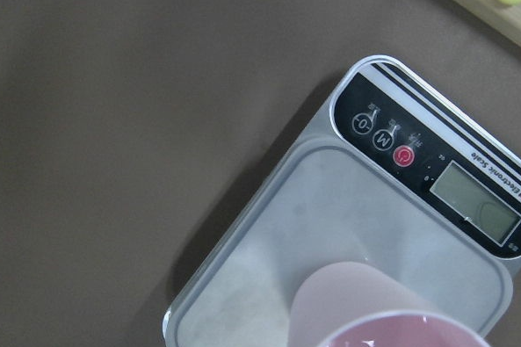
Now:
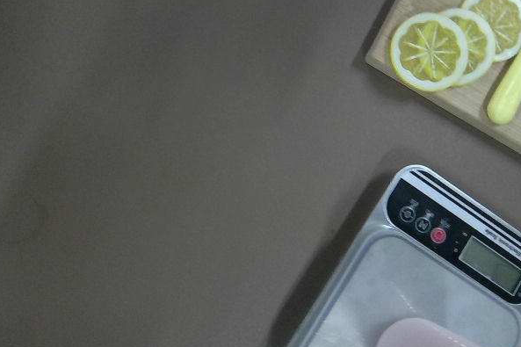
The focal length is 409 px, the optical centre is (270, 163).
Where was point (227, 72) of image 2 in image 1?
out of view
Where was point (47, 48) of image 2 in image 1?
out of view
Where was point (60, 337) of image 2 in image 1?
out of view
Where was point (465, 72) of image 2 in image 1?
out of view
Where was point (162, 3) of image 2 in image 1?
out of view
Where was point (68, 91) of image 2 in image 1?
out of view
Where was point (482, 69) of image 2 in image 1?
out of view
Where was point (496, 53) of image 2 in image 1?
out of view
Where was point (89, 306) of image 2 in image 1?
out of view
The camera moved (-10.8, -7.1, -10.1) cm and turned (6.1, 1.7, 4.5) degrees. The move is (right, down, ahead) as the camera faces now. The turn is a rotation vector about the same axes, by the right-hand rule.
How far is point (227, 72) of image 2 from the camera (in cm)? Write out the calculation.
In image 1: out of view, so can't triangulate
Depth by eye ≈ 33.8 cm
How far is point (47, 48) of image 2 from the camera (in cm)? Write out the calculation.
In image 1: out of view, so can't triangulate
Depth by eye ≈ 32.7 cm
